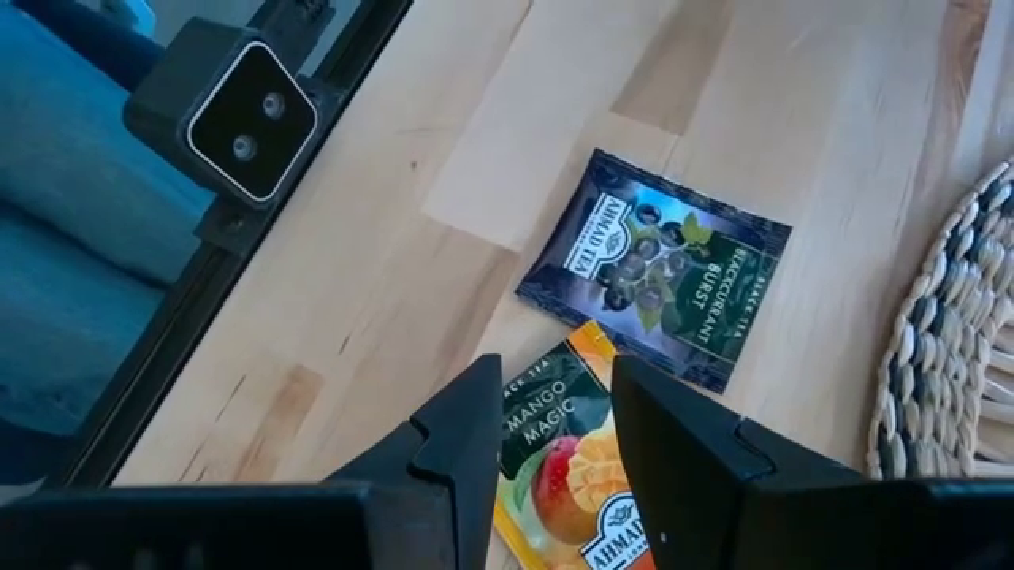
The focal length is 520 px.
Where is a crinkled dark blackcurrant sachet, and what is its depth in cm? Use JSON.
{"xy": [656, 263], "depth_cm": 17.9}
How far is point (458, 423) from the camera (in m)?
0.07
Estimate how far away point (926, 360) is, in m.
0.16
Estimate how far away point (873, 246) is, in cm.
17.9
